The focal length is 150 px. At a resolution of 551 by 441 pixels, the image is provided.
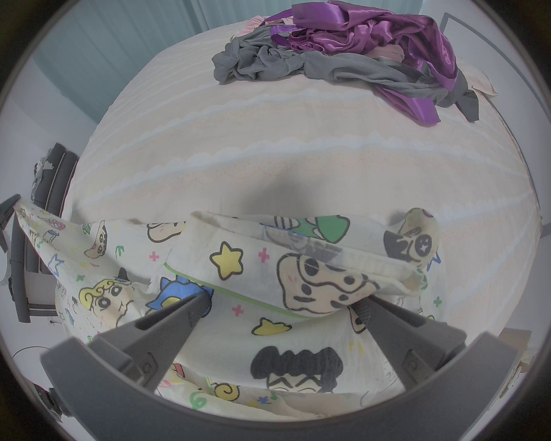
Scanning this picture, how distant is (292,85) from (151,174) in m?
0.191

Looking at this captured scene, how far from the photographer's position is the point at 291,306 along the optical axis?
76 millimetres

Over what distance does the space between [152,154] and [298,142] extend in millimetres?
167

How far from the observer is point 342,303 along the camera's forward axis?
71mm

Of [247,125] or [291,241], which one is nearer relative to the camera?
[291,241]

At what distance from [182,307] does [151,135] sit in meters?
0.217

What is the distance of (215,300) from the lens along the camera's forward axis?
87 millimetres

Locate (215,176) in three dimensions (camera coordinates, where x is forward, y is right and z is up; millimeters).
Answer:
(116, -50, 37)

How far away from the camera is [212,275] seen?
3.22 inches

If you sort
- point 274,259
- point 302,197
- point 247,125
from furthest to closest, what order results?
point 247,125, point 302,197, point 274,259

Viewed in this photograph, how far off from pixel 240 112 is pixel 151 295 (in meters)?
0.185

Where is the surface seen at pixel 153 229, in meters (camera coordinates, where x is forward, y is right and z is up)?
(0.101, -0.100, -0.007)

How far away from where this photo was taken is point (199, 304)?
0.079 m

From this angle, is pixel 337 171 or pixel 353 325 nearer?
pixel 353 325

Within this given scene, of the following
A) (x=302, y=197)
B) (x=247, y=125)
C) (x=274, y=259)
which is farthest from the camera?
(x=247, y=125)

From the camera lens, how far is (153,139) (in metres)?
0.143

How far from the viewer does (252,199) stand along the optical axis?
108mm

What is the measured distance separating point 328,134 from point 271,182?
7.0 centimetres

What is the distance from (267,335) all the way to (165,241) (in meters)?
0.101

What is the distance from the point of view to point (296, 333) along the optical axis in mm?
82

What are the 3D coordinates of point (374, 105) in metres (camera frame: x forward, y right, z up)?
(0.124, 0.114, 0.132)

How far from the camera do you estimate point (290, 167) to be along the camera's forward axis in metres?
0.111

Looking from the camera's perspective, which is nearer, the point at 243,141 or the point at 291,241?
the point at 291,241
